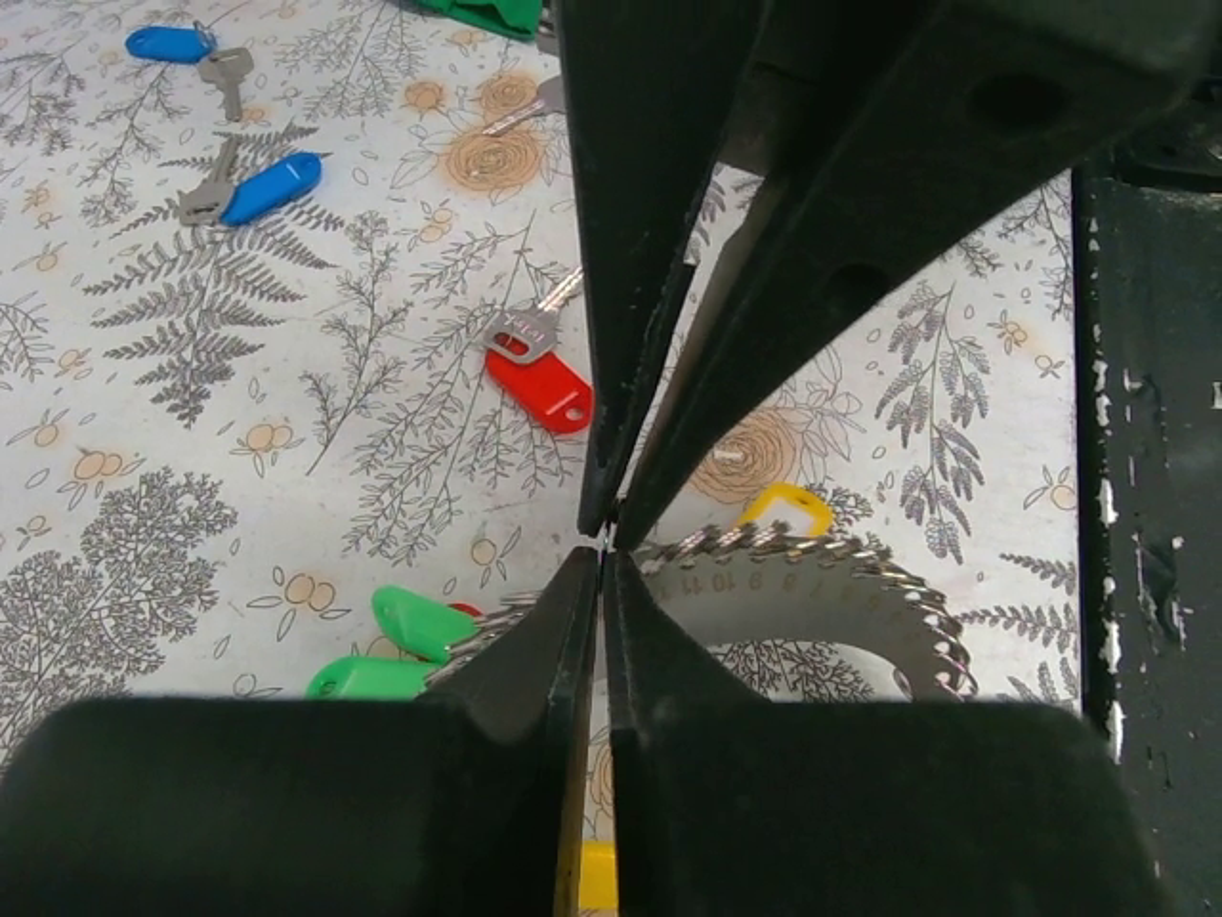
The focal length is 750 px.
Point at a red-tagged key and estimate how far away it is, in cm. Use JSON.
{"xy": [545, 386], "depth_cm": 25.6}
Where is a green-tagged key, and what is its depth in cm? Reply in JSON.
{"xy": [422, 625], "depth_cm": 20.6}
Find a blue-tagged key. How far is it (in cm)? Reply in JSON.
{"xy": [294, 176], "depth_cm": 30.9}
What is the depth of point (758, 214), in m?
0.10
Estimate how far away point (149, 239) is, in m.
0.30
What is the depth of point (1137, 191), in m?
0.29
